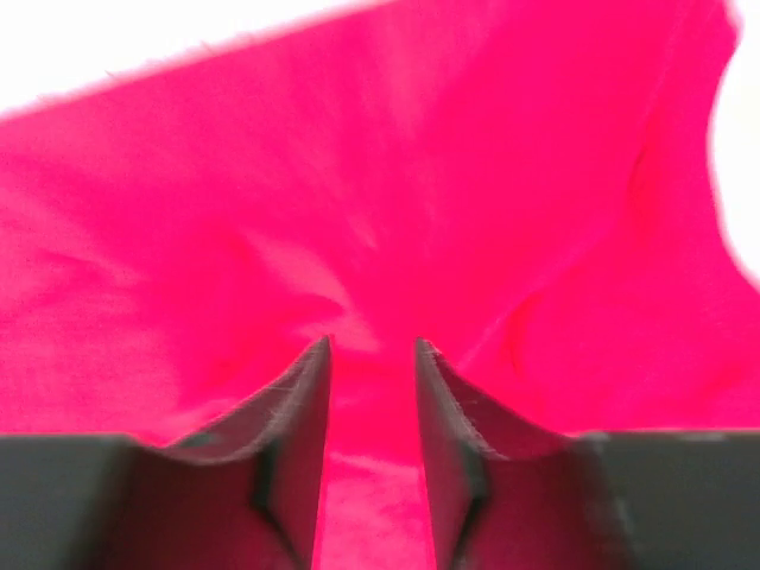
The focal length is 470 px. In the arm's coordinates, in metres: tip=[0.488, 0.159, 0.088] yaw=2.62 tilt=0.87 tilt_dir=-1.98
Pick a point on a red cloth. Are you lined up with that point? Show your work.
Red cloth: pixel (473, 177)
Going straight down, the gripper lands at: (391, 331)
Error right in the image ~ 0.036 m
Error up in the image ~ 0.067 m
Image right, in the arm's axes = (cos(yaw), sin(yaw)) = (cos(2.62), sin(2.62)) = (-0.867, 0.498)
Image up, in the arm's axes = (-sin(yaw), cos(yaw)) = (-0.498, -0.867)
Move = error right * image right + error up * image up = 0.036 * (-0.867, 0.498) + 0.067 * (-0.498, -0.867) = (-0.065, -0.040) m
Target = tip + move = (0.488, 0.159) + (-0.065, -0.040) = (0.423, 0.119) m
Length of the move = sqrt((-0.065)**2 + (-0.040)**2) = 0.076 m
Lined up (within 0.02 m)? 0.076 >= 0.02, so no
